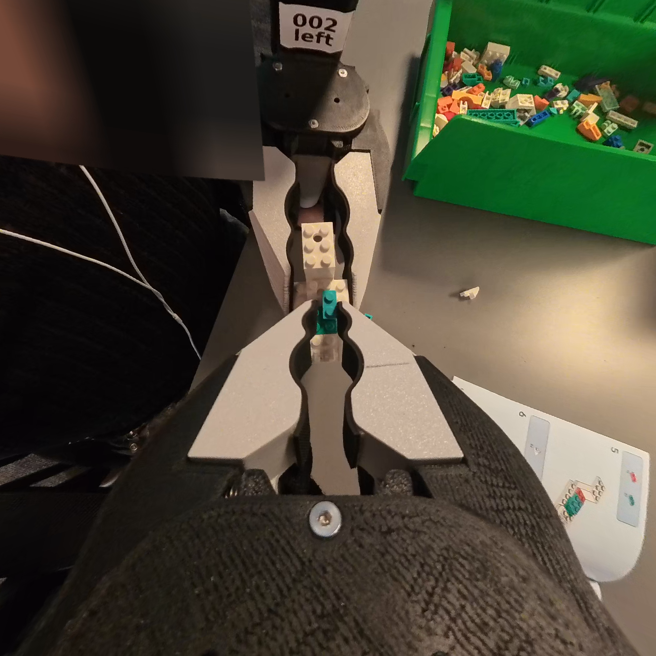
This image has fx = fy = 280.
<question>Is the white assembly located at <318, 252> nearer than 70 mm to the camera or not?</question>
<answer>No</answer>
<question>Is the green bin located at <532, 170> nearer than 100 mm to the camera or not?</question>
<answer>No</answer>
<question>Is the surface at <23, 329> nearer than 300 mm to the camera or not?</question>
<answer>Yes</answer>
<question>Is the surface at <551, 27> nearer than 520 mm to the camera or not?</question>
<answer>Yes</answer>
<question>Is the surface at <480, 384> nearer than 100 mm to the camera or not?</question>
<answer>No</answer>
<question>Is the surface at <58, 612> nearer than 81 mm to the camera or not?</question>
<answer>Yes</answer>
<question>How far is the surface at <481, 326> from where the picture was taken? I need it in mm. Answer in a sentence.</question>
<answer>Relative to the camera, the surface at <481, 326> sits at a depth of 269 mm.</answer>
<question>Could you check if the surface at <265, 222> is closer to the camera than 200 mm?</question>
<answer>Yes</answer>
